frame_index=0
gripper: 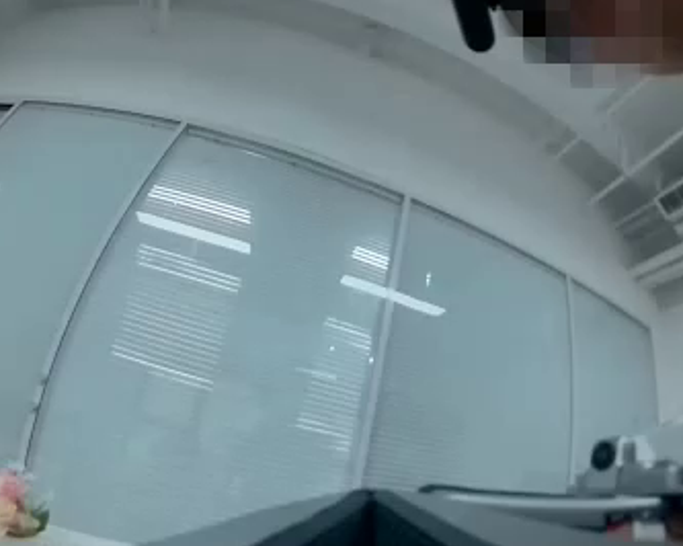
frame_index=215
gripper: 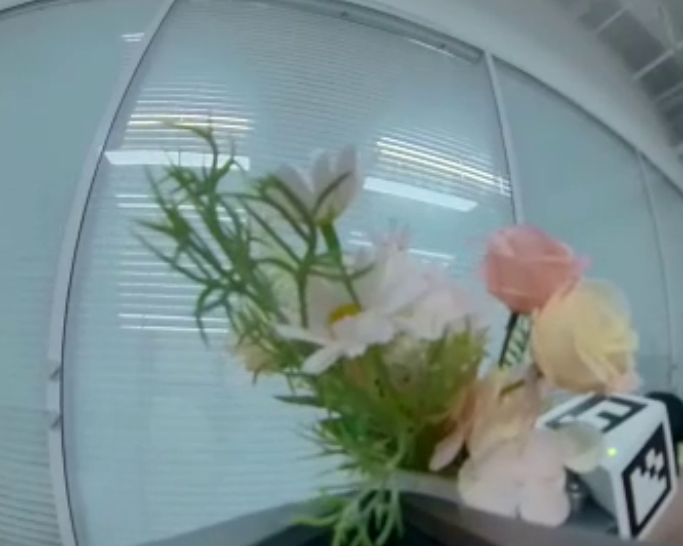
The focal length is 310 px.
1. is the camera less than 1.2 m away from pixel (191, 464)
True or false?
True
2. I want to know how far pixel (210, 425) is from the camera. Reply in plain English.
Seen from the camera, pixel (210, 425) lies at a depth of 0.54 m.
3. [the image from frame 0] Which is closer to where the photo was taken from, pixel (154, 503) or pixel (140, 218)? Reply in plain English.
Of pixel (154, 503) and pixel (140, 218), nearest the camera position is pixel (154, 503).
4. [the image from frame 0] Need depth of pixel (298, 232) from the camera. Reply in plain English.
Pixel (298, 232) appears at a camera distance of 1.26 m.
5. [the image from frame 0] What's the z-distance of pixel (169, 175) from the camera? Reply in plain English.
The distance from the camera to pixel (169, 175) is 1.24 m.
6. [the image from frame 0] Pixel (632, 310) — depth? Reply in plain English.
As far as I can tell, pixel (632, 310) is 1.65 m from the camera.
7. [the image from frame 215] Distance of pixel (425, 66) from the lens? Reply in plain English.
The photo places pixel (425, 66) at a depth of 0.96 m.
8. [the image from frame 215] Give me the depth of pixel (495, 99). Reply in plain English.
The photo places pixel (495, 99) at a depth of 1.00 m.
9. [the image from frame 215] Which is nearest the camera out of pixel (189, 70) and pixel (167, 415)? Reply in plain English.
Of pixel (189, 70) and pixel (167, 415), the lower depth value goes to pixel (167, 415).
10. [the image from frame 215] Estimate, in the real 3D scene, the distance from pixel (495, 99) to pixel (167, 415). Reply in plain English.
The direct distance between pixel (495, 99) and pixel (167, 415) works out to 1.35 m.
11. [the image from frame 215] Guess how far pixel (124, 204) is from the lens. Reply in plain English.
Pixel (124, 204) lies at roughly 0.61 m from the camera.
